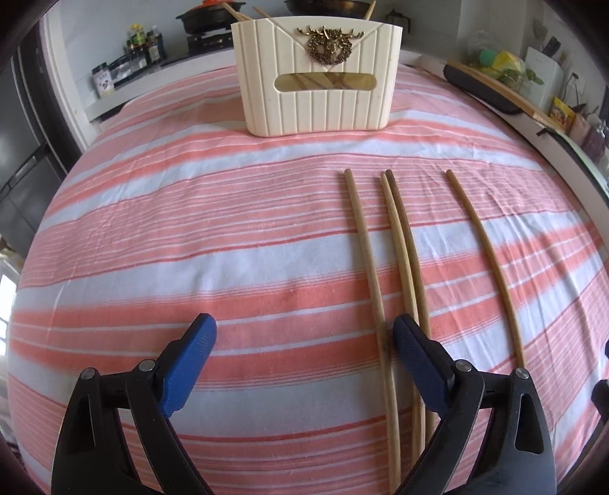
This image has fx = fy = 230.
Q: From the camera's point of view, is the cream utensil holder at pixel x=318, y=72 or the surface at x=258, y=374 farther away? Return JSON.
A: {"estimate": "cream utensil holder at pixel x=318, y=72"}
Q: Calculate the distance from the striped tablecloth at pixel x=228, y=236 to the surface at x=258, y=374. Use centimetres. Return JSON.
A: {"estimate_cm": 8.8}
Q: How far does the camera sit from the surface at x=369, y=337 in centimetres? Return JSON.
A: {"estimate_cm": 11.3}
